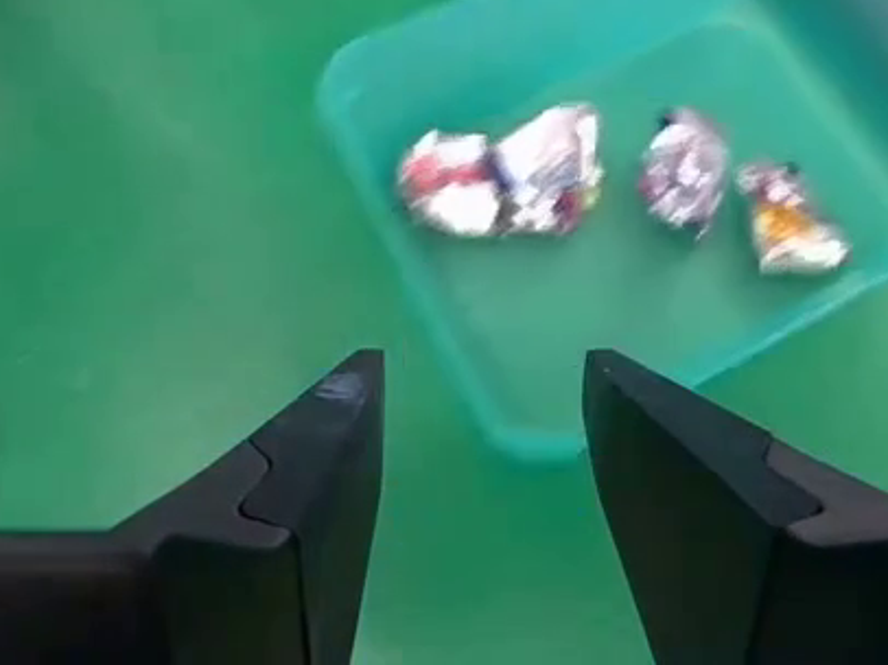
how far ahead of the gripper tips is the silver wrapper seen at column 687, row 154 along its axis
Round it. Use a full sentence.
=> Along the tool axis, the silver wrapper seen at column 687, row 154 sits beyond the tool tip by 6 in.
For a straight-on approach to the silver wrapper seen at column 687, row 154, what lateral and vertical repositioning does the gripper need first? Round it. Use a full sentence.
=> Depth aside, aligning with the silver wrapper seen at column 687, row 154 needs a move of 3 in to the right and 0 in up.
